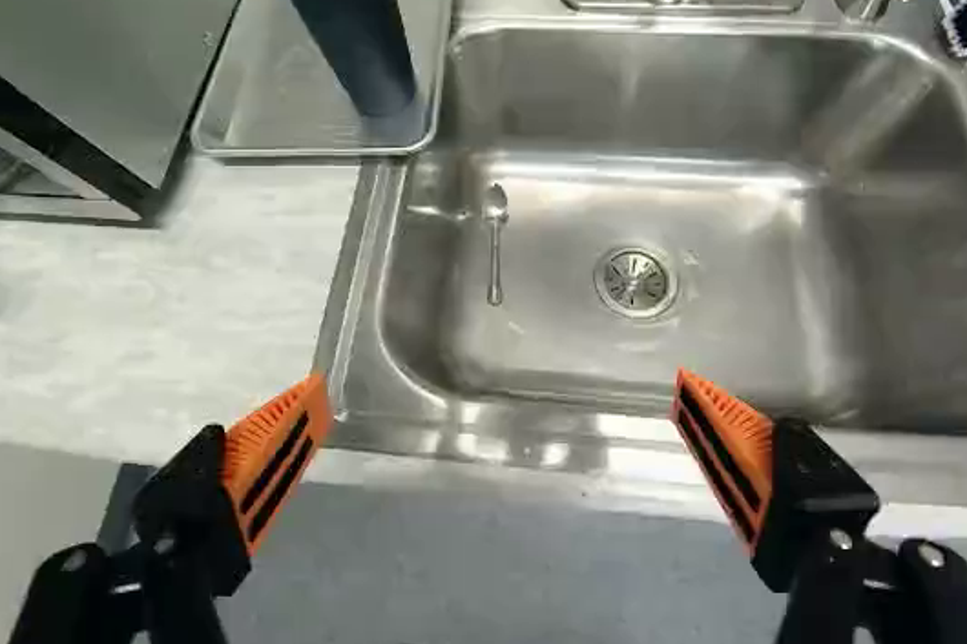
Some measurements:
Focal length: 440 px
is the drain at 635,283 thinner than 50 mm across
Reply YES or NO.

NO.

Along the viewing direction, how far away is the tray at 274,101? Roughly is fine. Reply in plain English.

It's about 447 mm away.

Using depth, how far is the tray at 274,101 from the drain at 635,283? Roughly is fine. Reply in plain English.

Somewhere around 470 mm.

